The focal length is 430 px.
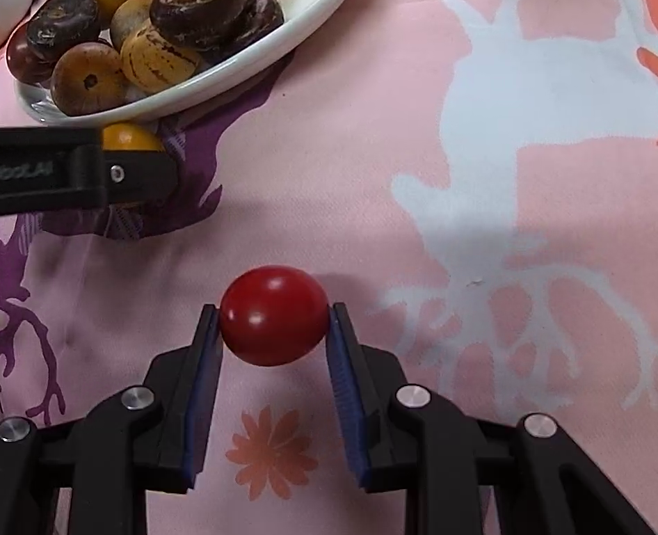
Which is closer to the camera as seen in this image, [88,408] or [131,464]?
[131,464]

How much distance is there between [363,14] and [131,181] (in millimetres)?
139

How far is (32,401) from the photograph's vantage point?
0.523ft

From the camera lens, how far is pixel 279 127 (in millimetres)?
174

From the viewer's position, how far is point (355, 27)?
18.3 centimetres

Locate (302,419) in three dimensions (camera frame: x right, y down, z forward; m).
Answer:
(-0.008, 0.052, 0.139)

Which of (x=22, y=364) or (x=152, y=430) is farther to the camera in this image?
(x=22, y=364)

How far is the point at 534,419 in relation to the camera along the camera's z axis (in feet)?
0.25

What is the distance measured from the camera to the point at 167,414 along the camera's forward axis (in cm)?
7.8

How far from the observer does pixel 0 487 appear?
48 mm

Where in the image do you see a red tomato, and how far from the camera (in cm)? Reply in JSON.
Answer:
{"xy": [275, 314], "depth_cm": 11.1}

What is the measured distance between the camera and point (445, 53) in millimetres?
166

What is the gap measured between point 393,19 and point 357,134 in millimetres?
70

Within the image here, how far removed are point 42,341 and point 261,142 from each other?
142mm

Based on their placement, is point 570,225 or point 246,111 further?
point 246,111

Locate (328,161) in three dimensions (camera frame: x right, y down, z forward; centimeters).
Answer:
(0.0, -4.1, 16.5)

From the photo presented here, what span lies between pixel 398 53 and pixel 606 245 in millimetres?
119

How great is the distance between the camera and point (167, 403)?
8.1 cm
